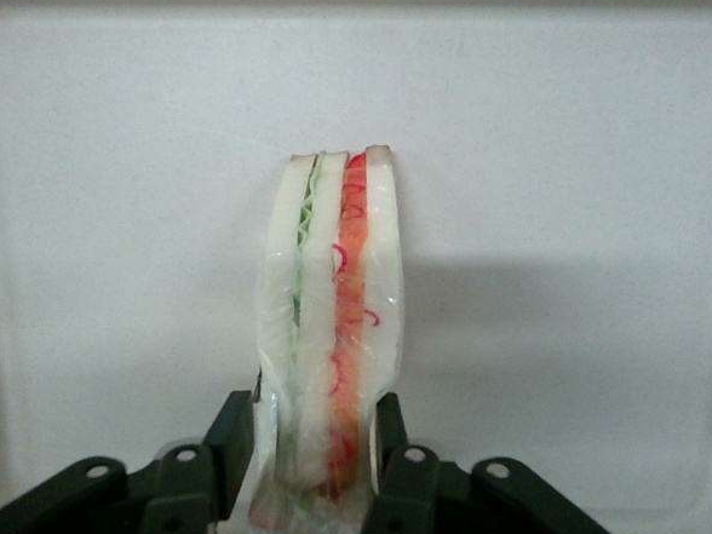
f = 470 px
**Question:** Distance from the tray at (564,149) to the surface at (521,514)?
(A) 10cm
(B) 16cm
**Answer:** B

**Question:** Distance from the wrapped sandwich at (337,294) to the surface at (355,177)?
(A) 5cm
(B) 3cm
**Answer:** A

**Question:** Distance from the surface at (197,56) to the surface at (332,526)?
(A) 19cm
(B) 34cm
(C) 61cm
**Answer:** A

